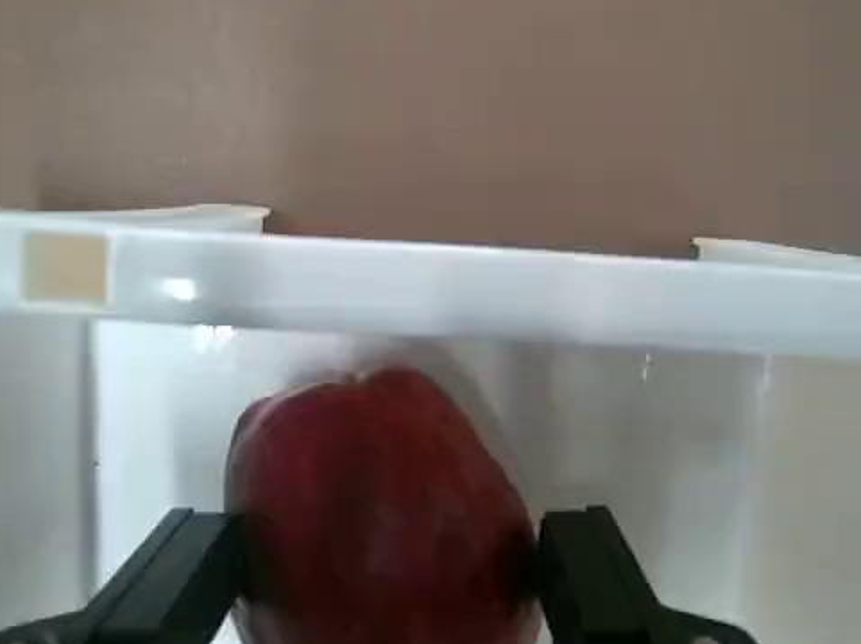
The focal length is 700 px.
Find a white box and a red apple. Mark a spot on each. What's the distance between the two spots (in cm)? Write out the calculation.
White box: pixel (394, 288), depth ≈ 8.5 cm
Red apple: pixel (380, 557), depth ≈ 11.6 cm
Offset across the image ≈ 4.5 cm
Depth offset = 11.6 − 8.5 = 3.1 cm
Distance = √(offset across the image² + depth offset²) = √(4.5² + 3.1²) = 5.5 cm
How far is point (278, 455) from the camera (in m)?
0.129
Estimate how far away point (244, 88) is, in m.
0.182
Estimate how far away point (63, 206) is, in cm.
18.2
